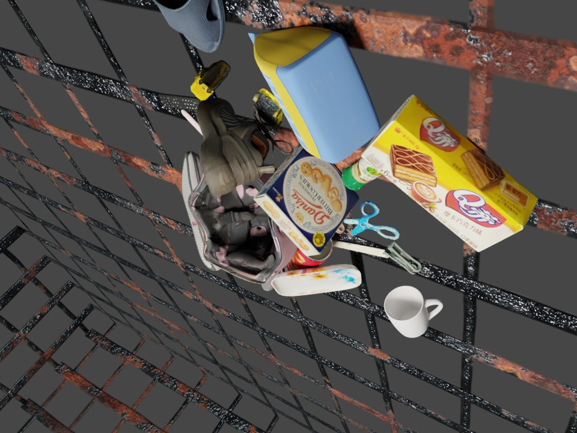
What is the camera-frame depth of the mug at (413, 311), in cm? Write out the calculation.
Edges: (385, 296), (428, 327)
Real size across the view ≈ 10.7 cm
Size in pixels = sqrt((428 - 385)^2 + (327 - 296)^2) = 53 px
Focal length ≈ 550 px
Depth = focal length * real size / size in pixels = 550 * 10.7 / 53 = 111.0 cm
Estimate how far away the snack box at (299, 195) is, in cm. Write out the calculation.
Edges: (274, 172), (339, 227)
Real size across the view ≈ 14.4 cm
Size in pixels = sqrt((339 - 274)^2 + (227 - 172)^2) = 85 px
Depth = focal length * real size / size in pixels = 550 * 14.4 / 85 = 93.2 cm
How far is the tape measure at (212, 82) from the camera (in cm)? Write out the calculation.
Edges: (223, 60), (195, 97)
Real size across the view ≈ 7.6 cm
Size in pixels = sqrt((223 - 195)^2 + (97 - 60)^2) = 46 px
Depth = focal length * real size / size in pixels = 550 * 7.6 / 46 = 90.9 cm
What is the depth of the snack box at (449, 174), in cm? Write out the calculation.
Edges: (386, 123), (518, 232)
Real size across the view ≈ 24.3 cm
Size in pixels = sqrt((518 - 386)^2 + (232 - 123)^2) = 171 px
Depth = focal length * real size / size in pixels = 550 * 24.3 / 171 = 78.2 cm
